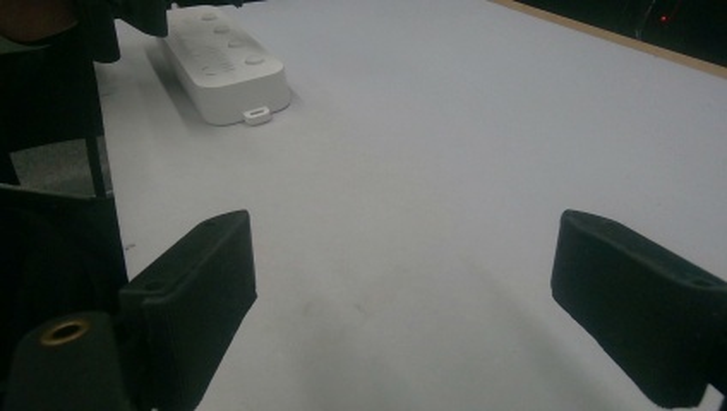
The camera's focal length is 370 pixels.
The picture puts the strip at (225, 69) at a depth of 281 millimetres.
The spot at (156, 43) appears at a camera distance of 398 millimetres.
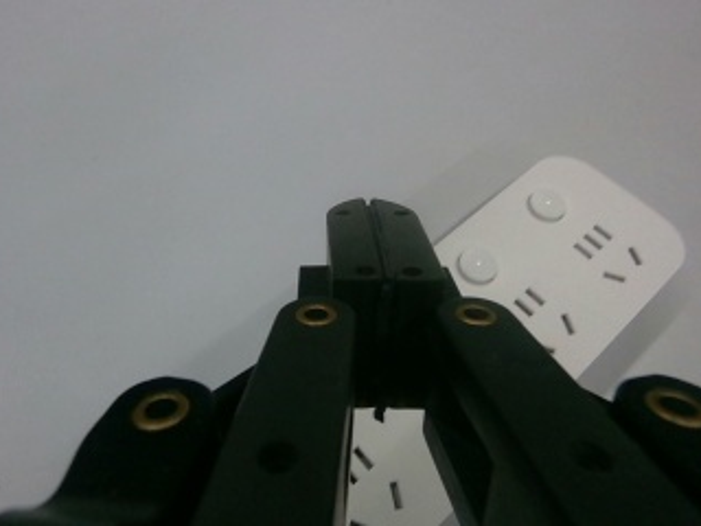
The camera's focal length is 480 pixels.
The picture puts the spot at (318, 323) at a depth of 76 millimetres.
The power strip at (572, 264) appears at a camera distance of 184 millimetres.
